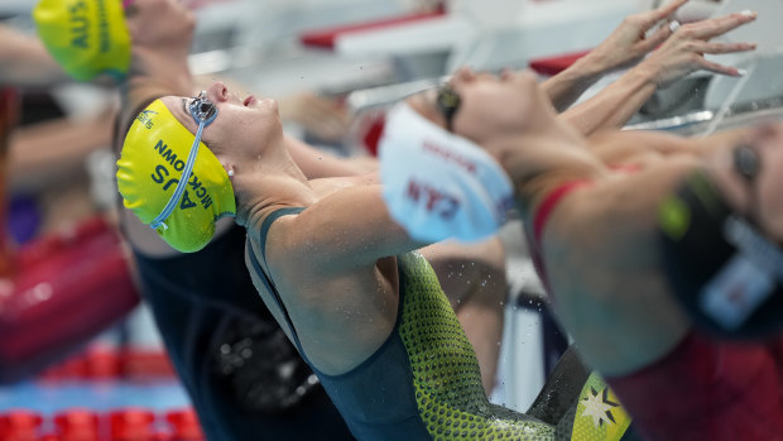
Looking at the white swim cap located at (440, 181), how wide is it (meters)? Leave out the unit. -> 0.18
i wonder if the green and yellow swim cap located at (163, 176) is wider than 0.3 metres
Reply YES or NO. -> NO
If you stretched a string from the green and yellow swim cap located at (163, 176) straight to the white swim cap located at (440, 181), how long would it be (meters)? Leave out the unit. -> 0.71
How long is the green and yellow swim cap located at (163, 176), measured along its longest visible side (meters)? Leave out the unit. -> 0.22
